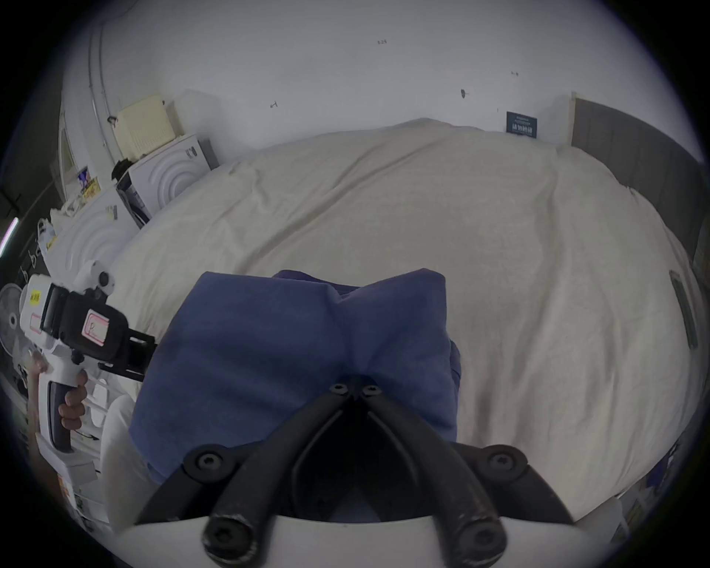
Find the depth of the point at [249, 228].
about 28.8 cm
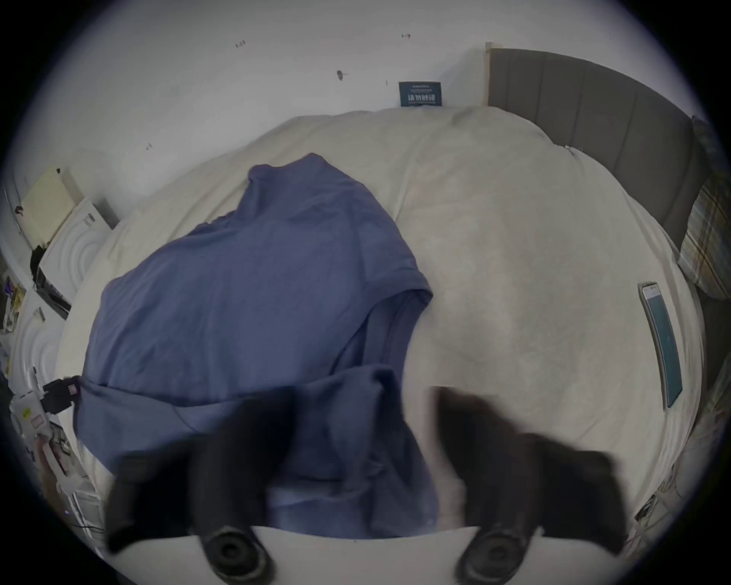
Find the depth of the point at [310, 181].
about 27.4 cm
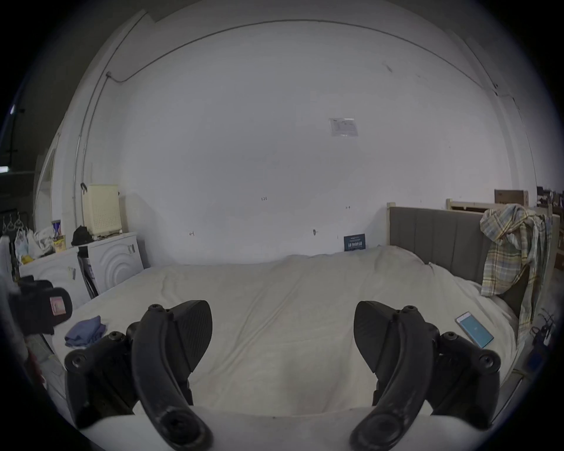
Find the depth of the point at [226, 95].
about 110.0 cm
